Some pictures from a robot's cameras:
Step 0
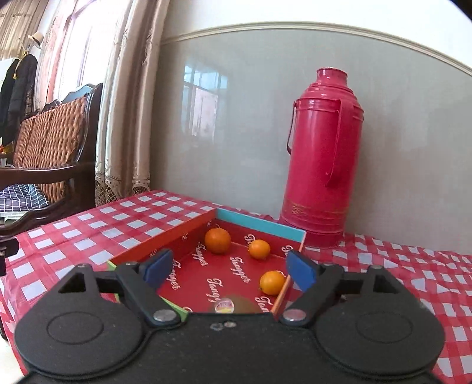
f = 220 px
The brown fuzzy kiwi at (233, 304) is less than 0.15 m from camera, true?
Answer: No
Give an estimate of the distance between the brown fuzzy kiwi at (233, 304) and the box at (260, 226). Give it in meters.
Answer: 0.190 m
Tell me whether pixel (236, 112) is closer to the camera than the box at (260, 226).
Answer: No
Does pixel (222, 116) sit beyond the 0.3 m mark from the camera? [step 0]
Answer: Yes
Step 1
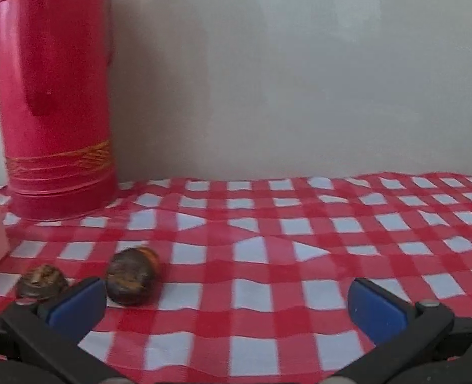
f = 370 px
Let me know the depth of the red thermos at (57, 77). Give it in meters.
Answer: 0.344 m
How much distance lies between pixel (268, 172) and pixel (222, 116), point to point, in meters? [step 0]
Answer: 0.205 m
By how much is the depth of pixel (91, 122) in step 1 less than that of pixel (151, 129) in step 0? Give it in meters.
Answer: 0.308 m
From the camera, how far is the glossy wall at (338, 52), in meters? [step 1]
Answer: 0.484 m
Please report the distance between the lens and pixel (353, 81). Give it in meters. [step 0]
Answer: 0.421 m
